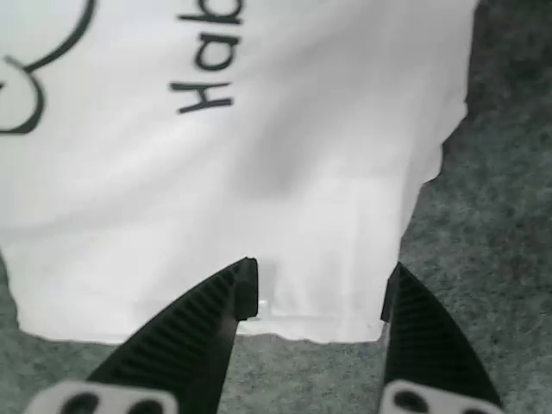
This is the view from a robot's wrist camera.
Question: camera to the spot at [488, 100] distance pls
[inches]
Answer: approximately 5.6in

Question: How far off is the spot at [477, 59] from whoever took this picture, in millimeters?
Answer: approximately 136mm

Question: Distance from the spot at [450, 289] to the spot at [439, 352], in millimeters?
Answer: approximately 105mm

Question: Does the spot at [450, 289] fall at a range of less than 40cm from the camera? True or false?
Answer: true

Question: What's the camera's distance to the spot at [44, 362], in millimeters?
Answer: approximately 207mm

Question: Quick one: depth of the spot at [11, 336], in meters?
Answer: approximately 0.199m

